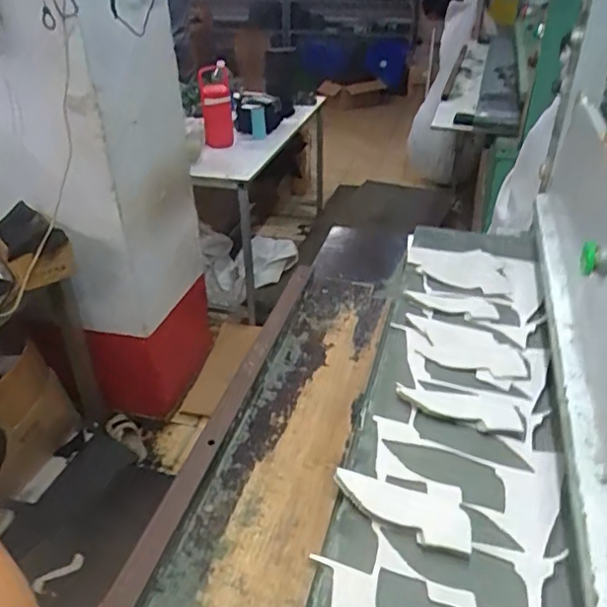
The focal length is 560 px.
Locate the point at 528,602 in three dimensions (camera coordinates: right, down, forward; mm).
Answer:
(213, 283, 530)

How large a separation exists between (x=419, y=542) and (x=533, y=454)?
203mm

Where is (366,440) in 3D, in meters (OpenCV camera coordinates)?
(0.079, 0.171, 0.698)

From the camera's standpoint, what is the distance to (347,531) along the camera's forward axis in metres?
0.603

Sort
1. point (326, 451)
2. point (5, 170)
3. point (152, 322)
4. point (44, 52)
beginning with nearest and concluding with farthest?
point (326, 451) → point (44, 52) → point (5, 170) → point (152, 322)

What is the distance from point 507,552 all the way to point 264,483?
27.3 cm

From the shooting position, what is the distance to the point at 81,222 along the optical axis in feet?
6.135

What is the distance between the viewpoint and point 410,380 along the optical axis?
0.792 metres

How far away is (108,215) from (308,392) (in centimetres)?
129.3

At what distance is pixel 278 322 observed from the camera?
88.8 centimetres

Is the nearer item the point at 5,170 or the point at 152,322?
the point at 5,170

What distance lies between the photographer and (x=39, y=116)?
160.8 cm

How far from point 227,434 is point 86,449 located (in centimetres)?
162.5

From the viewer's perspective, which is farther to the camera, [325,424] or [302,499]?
[325,424]

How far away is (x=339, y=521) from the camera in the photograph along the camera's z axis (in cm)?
61.2

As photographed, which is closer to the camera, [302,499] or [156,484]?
[302,499]

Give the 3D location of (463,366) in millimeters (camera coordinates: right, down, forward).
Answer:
(233, 92, 816)

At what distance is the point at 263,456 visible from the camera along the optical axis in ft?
2.273

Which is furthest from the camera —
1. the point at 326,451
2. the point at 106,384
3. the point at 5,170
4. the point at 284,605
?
the point at 106,384

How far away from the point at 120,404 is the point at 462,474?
181.4 cm

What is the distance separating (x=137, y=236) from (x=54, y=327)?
515mm

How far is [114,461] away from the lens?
2.071 metres

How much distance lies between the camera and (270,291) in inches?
116.93
